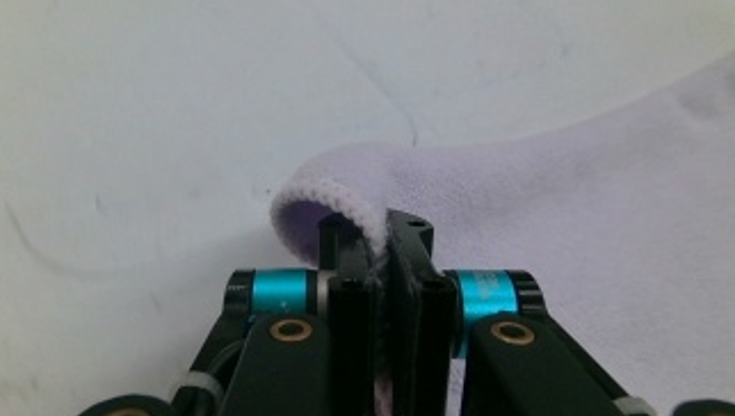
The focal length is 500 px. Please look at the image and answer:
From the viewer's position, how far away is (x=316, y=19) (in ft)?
0.778

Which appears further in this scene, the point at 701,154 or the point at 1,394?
the point at 701,154

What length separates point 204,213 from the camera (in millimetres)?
150

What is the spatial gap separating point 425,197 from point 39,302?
0.113m

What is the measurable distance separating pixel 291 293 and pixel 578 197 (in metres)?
0.143

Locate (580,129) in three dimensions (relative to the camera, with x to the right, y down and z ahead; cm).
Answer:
(8.7, -3.2, 21.4)

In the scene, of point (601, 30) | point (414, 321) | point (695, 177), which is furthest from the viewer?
point (601, 30)

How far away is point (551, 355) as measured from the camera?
68 millimetres

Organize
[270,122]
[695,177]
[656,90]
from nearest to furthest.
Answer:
[270,122] → [695,177] → [656,90]

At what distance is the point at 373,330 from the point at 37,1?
0.210m

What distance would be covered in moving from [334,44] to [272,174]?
88 mm

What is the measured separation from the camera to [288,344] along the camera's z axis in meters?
0.067

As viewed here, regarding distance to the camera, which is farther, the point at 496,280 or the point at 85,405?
the point at 85,405

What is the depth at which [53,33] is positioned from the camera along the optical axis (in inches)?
7.35

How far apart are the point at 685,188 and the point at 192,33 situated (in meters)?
0.213

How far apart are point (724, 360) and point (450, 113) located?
128 millimetres

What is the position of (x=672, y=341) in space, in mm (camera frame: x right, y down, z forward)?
(96, 43, 164)

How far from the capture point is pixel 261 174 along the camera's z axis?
16.6 cm

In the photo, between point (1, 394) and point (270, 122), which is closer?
point (1, 394)

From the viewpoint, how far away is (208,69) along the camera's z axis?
195 millimetres

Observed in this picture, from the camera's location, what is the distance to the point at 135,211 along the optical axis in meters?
0.144

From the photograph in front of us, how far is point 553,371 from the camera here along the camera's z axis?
6.5 centimetres

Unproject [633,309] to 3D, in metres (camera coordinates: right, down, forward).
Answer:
(0.087, 0.034, 0.170)
